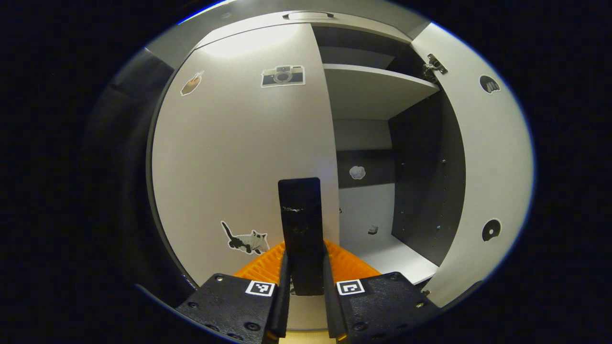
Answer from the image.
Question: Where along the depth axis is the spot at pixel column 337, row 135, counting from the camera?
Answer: Approximately 17.3 in.

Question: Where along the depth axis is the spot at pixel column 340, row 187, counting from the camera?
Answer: Approximately 17.6 in.

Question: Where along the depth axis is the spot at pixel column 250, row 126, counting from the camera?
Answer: Approximately 5.4 in.

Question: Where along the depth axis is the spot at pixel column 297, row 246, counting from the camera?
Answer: Approximately 4.3 in.

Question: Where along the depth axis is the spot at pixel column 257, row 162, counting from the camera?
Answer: Approximately 5.4 in.

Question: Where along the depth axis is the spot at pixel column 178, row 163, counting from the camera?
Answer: Approximately 5.4 in.

